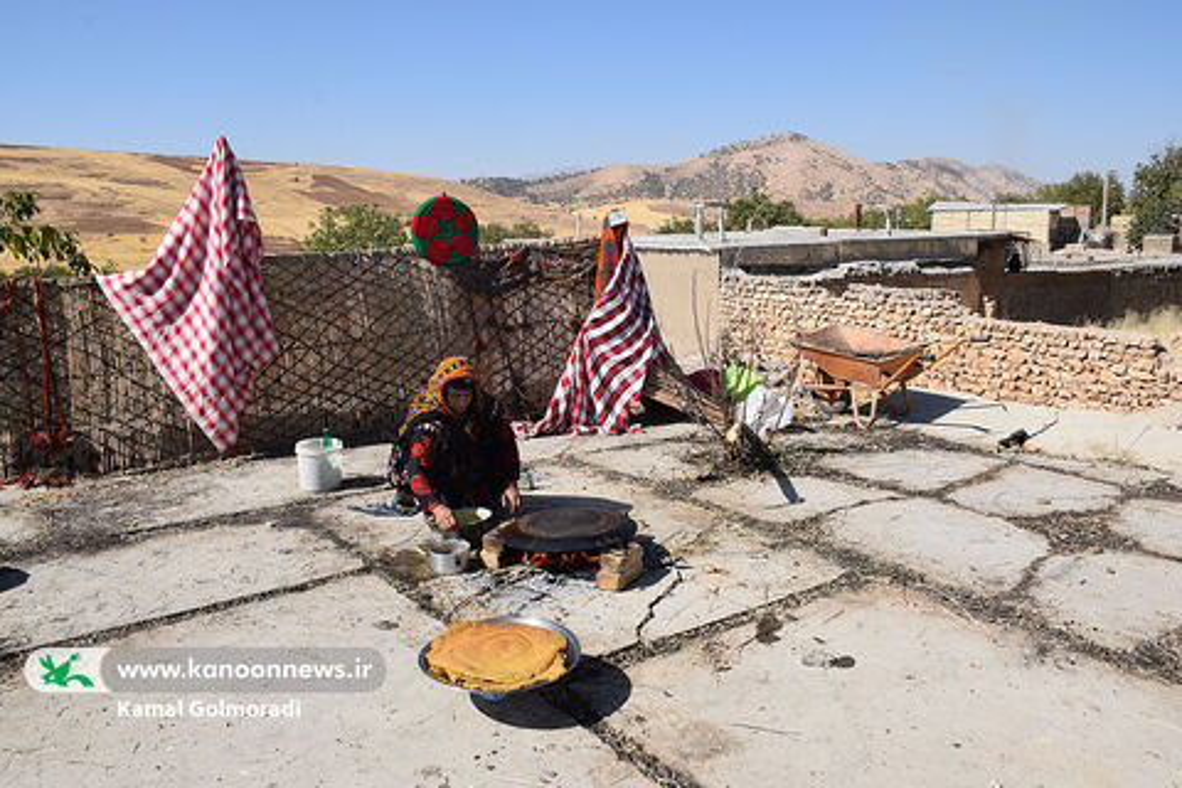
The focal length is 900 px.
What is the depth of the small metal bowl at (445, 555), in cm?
490.6
